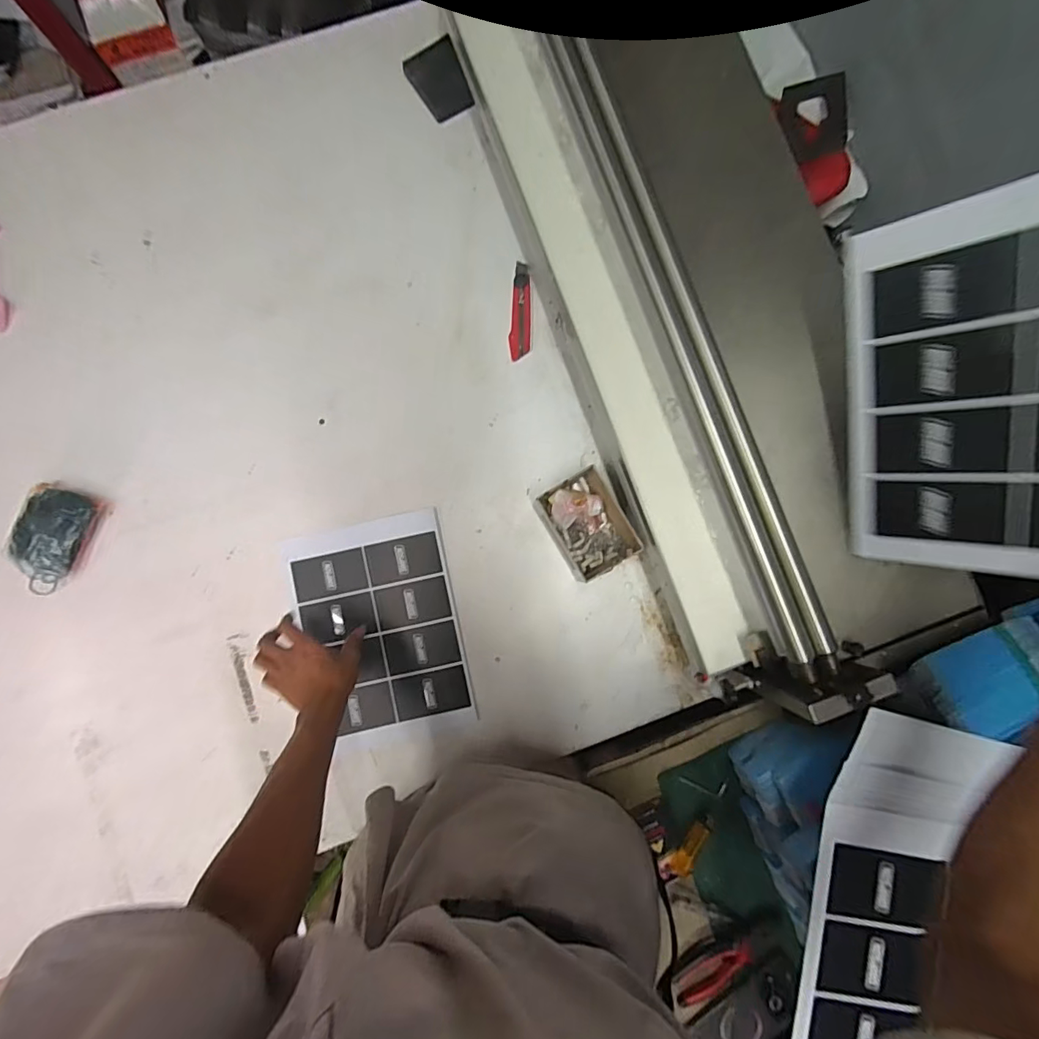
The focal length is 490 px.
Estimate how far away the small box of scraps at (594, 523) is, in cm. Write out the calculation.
Edge pixels: (563, 481), (614, 567)
Actual size ≈ 14.7 cm
Size in the image = √((614 − 563)² + (567 − 481)²) = 100 px
Distance = focal length × actual size ÷ size in the image = 490 × 14.7 ÷ 100 = 72.0 cm
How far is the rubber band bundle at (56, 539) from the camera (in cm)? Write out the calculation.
Edge pixels: (85, 491), (34, 594)
Actual size ≈ 16.7 cm
Size in the image = √((85 − 34)² + (594 − 491)²) = 115 px
Distance = focal length × actual size ÷ size in the image = 490 × 16.7 ÷ 115 = 71.2 cm
